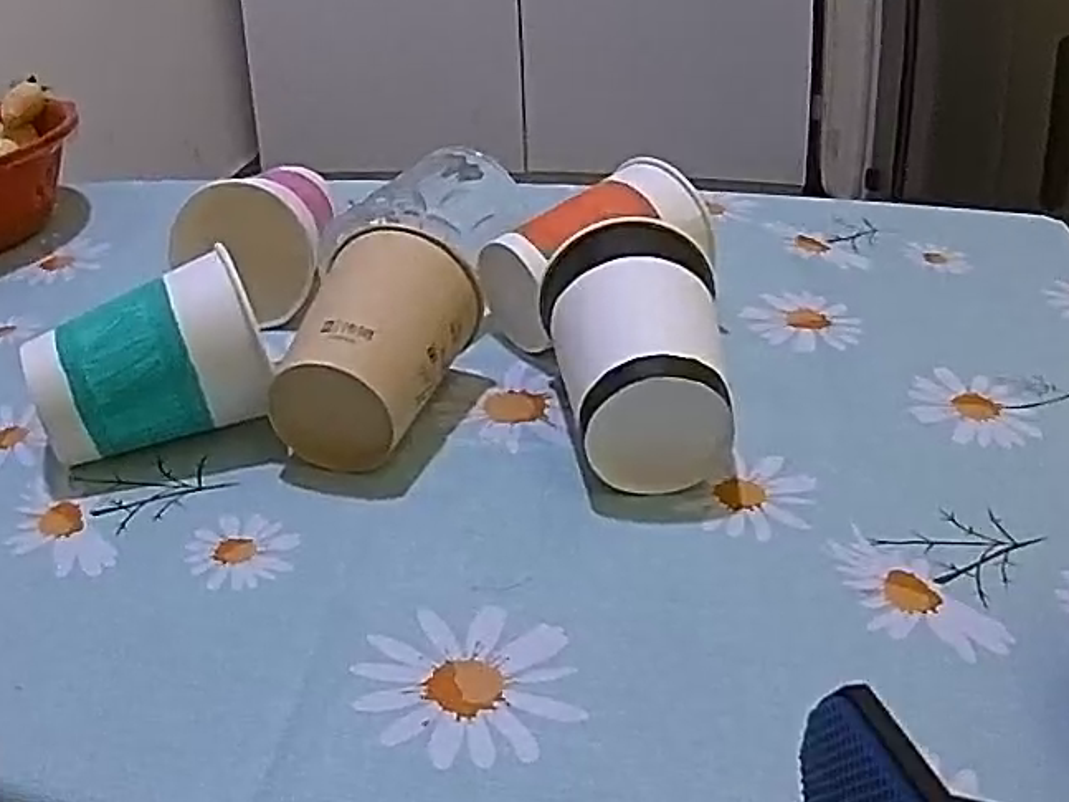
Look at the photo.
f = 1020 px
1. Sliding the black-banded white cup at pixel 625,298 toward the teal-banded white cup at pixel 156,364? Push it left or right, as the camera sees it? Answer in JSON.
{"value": "left"}
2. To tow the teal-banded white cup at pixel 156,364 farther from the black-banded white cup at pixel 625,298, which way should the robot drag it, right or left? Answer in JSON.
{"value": "left"}
